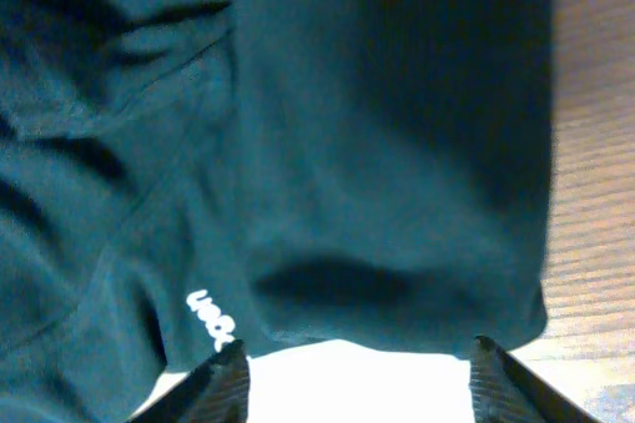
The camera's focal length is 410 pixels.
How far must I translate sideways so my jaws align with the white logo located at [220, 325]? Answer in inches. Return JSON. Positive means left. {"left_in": 2.5}
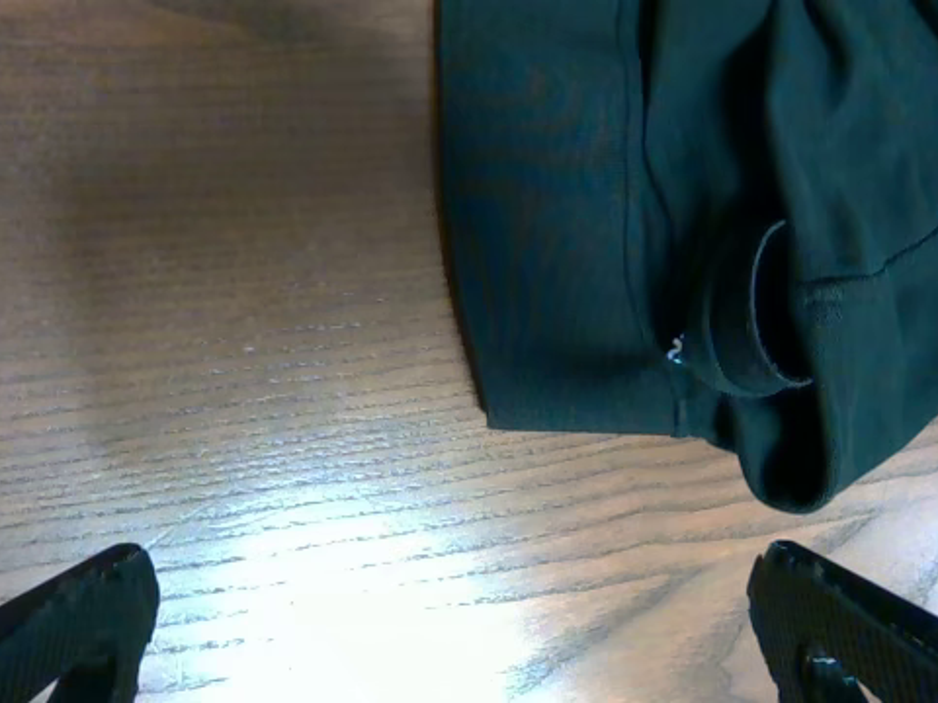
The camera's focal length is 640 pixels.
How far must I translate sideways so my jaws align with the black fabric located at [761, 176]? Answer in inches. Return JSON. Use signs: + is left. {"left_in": -4.0}
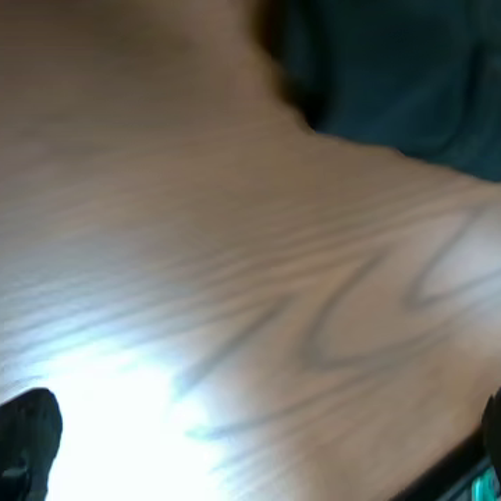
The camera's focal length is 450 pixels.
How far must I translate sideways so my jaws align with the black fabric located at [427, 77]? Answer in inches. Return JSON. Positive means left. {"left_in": -3.4}
